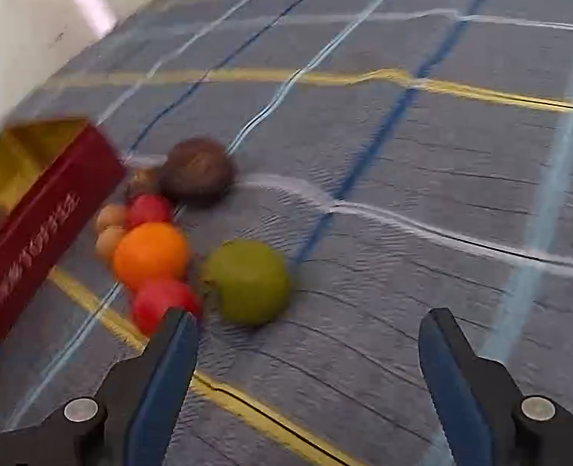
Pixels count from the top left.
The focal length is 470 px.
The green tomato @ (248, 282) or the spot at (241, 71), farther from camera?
spot at (241, 71)

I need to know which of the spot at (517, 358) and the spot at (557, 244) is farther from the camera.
spot at (557, 244)

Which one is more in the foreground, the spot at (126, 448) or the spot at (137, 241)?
spot at (126, 448)

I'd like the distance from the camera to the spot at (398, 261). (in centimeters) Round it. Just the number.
20

